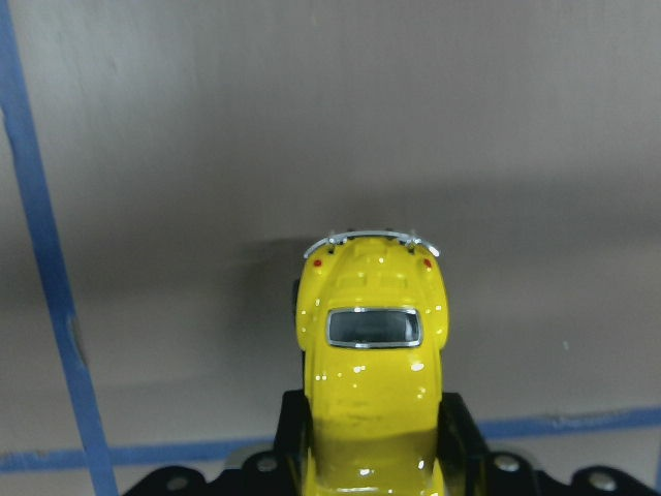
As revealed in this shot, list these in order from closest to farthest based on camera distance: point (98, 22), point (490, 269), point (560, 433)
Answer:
1. point (98, 22)
2. point (490, 269)
3. point (560, 433)

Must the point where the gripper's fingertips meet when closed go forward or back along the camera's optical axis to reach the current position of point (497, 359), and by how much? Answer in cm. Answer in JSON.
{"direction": "forward", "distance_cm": 3.5}

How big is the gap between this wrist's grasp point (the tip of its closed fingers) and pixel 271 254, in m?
0.07

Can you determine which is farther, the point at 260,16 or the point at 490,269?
the point at 490,269

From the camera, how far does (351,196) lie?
0.17m

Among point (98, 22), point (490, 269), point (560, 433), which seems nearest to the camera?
point (98, 22)

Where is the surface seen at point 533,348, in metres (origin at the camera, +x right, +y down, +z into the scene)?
(0.081, 0.040, 0.194)

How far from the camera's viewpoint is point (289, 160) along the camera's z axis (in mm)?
166

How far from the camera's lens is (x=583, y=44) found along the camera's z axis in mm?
157

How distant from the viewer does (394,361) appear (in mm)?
131

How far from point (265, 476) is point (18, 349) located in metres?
0.14

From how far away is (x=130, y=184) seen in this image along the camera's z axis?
0.551 feet

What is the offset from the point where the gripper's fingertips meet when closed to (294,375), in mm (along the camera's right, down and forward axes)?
(-28, -6, 35)

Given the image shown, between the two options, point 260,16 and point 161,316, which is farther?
point 161,316

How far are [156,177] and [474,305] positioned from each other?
0.13m

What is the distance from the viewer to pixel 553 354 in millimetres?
195

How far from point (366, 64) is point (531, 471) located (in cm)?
12.6

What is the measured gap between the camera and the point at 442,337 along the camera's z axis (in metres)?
0.14

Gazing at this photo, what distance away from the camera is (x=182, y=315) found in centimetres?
18.5

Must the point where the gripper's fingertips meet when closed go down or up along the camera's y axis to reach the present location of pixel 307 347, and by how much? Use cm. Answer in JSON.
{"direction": "up", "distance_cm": 2.9}

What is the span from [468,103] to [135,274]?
0.13m

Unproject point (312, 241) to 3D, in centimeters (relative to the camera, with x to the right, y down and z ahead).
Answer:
(-0.8, -0.3, 17.6)

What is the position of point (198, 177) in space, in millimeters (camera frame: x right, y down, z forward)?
(-47, -25, 167)

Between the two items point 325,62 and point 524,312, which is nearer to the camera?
point 325,62

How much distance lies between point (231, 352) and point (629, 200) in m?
0.16

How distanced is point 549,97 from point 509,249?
55 mm

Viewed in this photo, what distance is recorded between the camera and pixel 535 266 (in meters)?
0.18
